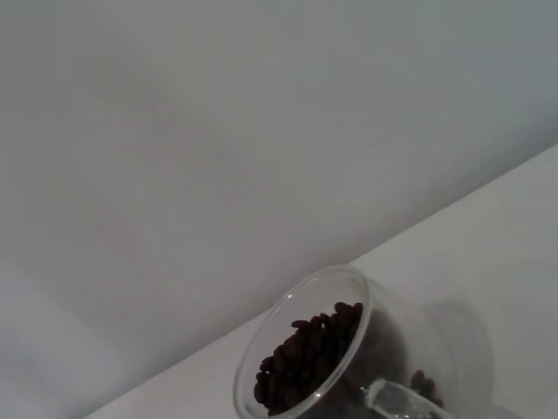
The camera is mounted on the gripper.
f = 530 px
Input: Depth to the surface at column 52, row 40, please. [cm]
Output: 35.3 cm
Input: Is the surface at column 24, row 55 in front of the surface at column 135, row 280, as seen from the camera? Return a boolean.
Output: true
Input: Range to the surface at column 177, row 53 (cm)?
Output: 35.1 cm
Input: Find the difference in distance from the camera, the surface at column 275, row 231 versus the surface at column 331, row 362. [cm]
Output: 18.6 cm
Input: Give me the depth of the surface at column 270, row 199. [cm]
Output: 40.9 cm
